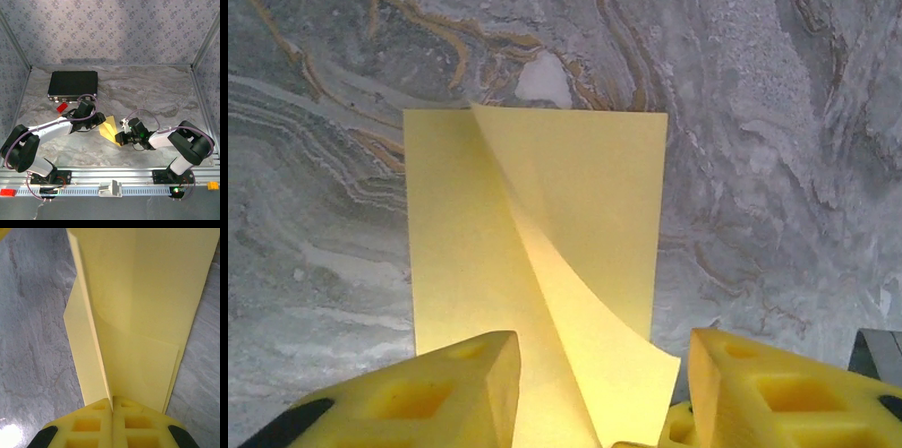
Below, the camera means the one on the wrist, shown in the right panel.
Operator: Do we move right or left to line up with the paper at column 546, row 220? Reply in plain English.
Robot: Compared with the jaws, the paper at column 546, row 220 is off to the left.
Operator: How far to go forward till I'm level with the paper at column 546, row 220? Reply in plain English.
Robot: Projected onto the approach axis, the distance from the fingertips to the paper at column 546, row 220 comes to 6.5 cm.
